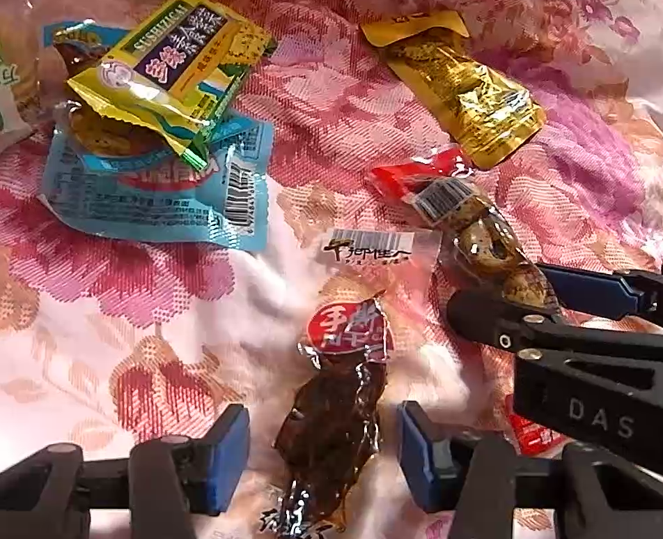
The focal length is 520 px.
At what distance from the camera does the gold pouch at column 465, row 94 appear? A rough figure will do. -> 263 millimetres
How far does the blue pack at column 165, row 192 lie from the point of view of this shot? A rough figure will do. -> 186 millimetres
I want to know how far the yellow-green bar at column 173, row 65 is from the camera. A rough figure will do. -> 180 millimetres
How far is point column 569, row 284 from the gold pouch at column 465, row 94? A rough figure will do. -> 121 millimetres
Tell me how far into the scene point column 398, row 61 sits, measured from the camera. A rough figure will do. -> 267 millimetres
Roughly how much farther back than point column 87, row 129 is point column 569, row 284? A rough figure will do. -> 37 millimetres
